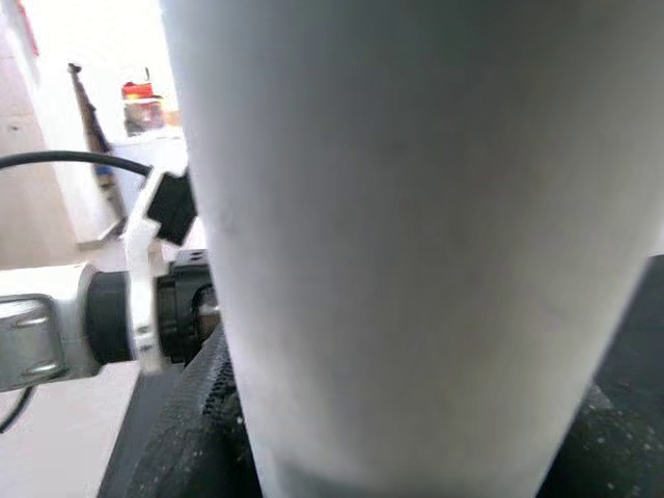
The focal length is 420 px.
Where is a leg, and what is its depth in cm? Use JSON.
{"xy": [414, 238], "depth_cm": 4.4}
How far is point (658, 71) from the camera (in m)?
0.04
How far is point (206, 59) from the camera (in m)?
0.04
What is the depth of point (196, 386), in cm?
6.8
